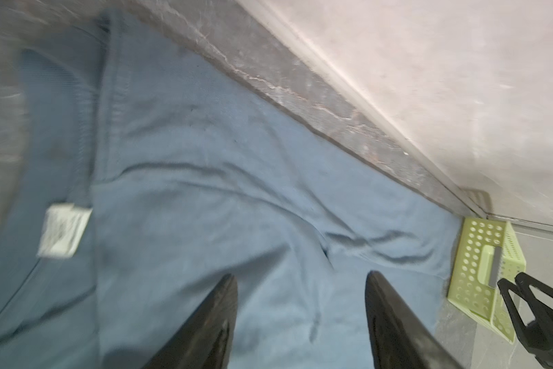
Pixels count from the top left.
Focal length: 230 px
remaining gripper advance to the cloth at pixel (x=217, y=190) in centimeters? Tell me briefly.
Estimated 10.2 centimeters.
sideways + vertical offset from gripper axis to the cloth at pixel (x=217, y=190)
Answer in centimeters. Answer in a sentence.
It's 7.0 centimeters to the left and 2.3 centimeters down.
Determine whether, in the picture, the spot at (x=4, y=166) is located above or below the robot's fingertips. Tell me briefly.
The spot at (x=4, y=166) appears above the robot's fingertips in the picture.
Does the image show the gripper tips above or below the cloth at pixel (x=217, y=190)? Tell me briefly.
The gripper tips appear below the cloth at pixel (x=217, y=190) in the image.
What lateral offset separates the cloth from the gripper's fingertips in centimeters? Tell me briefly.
Best guess: 7.0 centimeters to the left.
